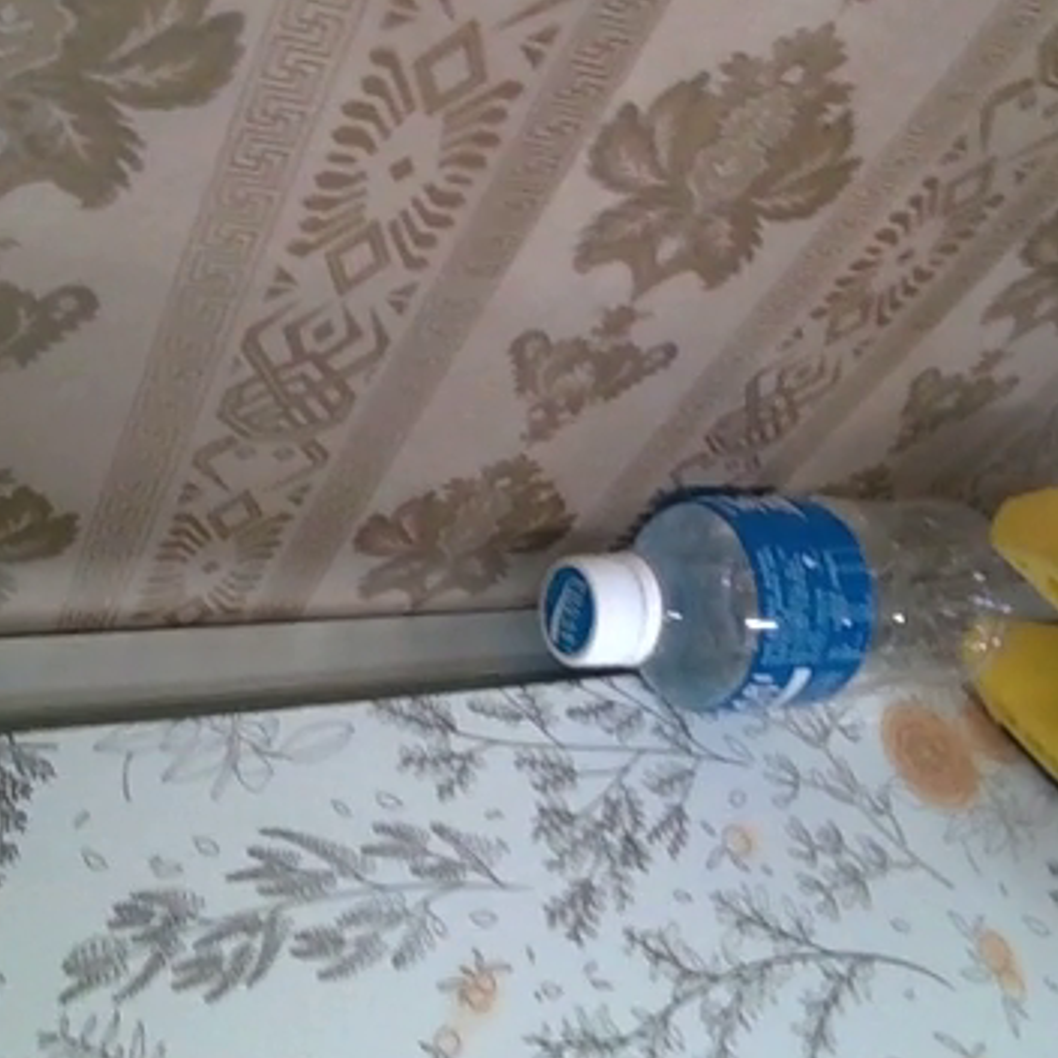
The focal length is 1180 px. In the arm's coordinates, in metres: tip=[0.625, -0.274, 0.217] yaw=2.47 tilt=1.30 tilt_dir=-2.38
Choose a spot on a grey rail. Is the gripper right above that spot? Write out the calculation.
Grey rail: pixel (13, 680)
Where the gripper would land: below the picture
Gap right in the picture ≈ -0.050 m
Gap up in the picture ≈ 0.119 m
Picture right, in the arm's axes = (cos(yaw), sin(yaw)) = (cos(2.47), sin(2.47)) = (-0.783, 0.622)
Picture up, in the arm's axes = (-sin(yaw), cos(yaw)) = (-0.622, -0.783)
Move = gap right * picture right + gap up * picture up = -0.050 * (-0.783, 0.622) + 0.119 * (-0.622, -0.783) = (-0.035, -0.124) m
Target = tip + move = (0.625, -0.274) + (-0.035, -0.124) = (0.590, -0.398) m
Distance to move = sqrt((-0.035)^2 + (-0.124)^2) = 0.129 m
Lined up (within 0.02 m)? 0.129 >= 0.02, so no
